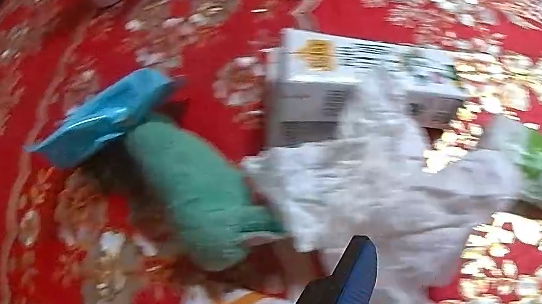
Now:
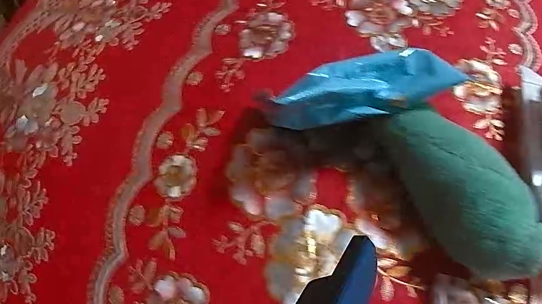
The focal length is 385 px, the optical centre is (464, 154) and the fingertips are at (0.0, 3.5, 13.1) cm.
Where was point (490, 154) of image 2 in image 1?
[196, 148]
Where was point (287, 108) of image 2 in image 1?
[48, 152]
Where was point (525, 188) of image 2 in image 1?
[229, 173]
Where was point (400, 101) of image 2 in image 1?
[127, 120]
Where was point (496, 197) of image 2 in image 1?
[186, 189]
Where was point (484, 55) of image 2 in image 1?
[252, 48]
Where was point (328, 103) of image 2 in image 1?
[79, 138]
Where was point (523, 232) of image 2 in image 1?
[205, 218]
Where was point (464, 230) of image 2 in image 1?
[175, 225]
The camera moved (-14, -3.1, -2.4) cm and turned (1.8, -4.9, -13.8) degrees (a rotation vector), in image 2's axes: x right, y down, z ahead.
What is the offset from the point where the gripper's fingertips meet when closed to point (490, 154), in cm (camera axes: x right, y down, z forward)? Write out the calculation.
Match in image 1: (196, 148)
Lens distortion: too large to triangulate
Depth by eye ≈ 20.0 cm
Right of the camera = (x − centre x) × depth ÷ focal length = (490 − 464) × 20.0 ÷ 385 = 1.4 cm
Down from the camera = (y − centre y) × depth ÷ focal length = (154 − 154) × 20.0 ÷ 385 = 0.0 cm
From the fingertips = (right, down, depth) − fingertips = (1.4, 0.0, 20.0) − (0.0, 3.5, 13.1) = (1.4, -3.5, 6.9) cm
Would the fingertips close on that exact spot? no
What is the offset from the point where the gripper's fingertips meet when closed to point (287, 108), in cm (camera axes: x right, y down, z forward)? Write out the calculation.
Match in image 1: (48, 152)
Lens distortion: too large to triangulate
Depth by eye ≈ 17.0 cm
Right of the camera ≈ -8.4 cm
Down from the camera ≈ -2.2 cm
From the fingertips = (right, down, depth) − fingertips = (-8.4, -2.2, 17.0) − (0.0, 3.5, 13.1) = (-8.4, -5.7, 3.9) cm
Would the fingertips close on that exact spot? no
